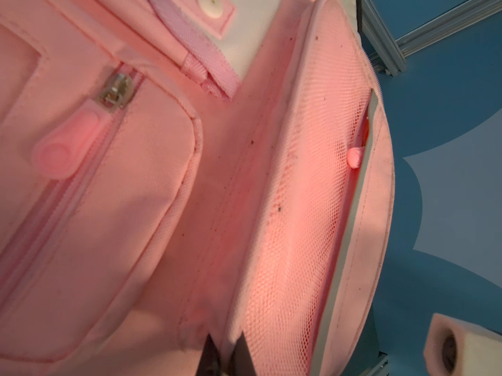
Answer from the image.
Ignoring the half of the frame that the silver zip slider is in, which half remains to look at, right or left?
Right.
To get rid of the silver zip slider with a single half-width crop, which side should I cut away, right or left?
Left.
